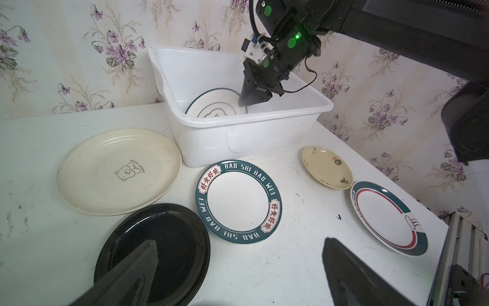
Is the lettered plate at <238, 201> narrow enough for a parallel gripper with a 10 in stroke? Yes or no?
yes
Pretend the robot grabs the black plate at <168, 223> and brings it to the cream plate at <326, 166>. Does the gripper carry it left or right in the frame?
right
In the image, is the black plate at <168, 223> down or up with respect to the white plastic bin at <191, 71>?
down
